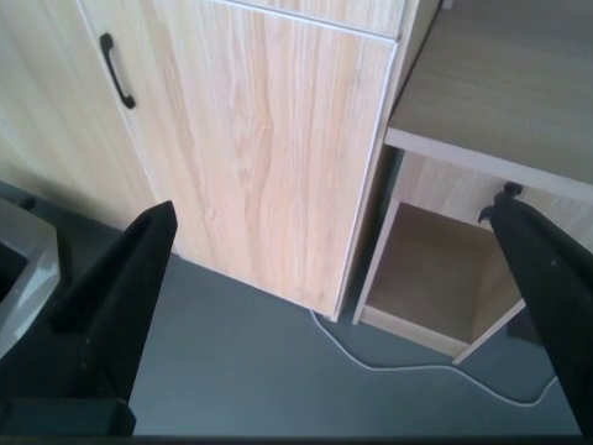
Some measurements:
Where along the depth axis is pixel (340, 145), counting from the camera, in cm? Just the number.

57.1

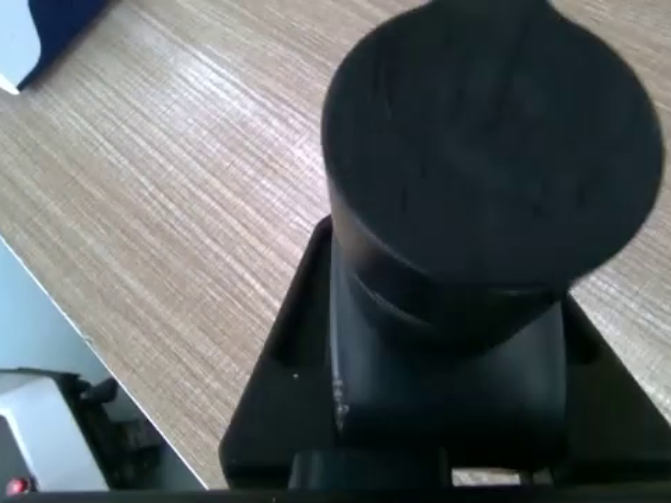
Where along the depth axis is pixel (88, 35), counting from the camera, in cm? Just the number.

27.5

